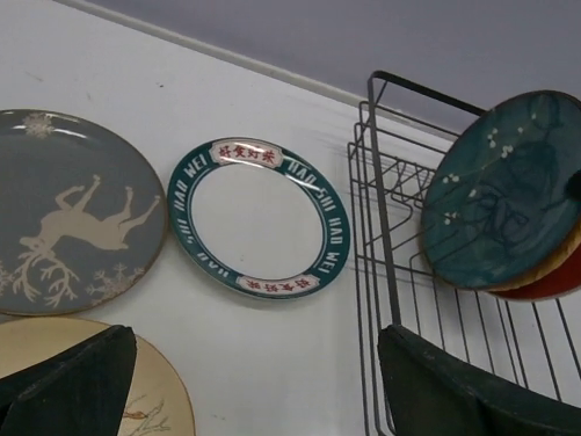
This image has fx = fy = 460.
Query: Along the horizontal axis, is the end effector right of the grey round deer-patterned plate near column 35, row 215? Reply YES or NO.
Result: YES
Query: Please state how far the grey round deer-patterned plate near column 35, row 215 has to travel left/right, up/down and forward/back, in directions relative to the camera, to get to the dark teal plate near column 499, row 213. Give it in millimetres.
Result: 444 mm right, 12 mm up, 73 mm forward
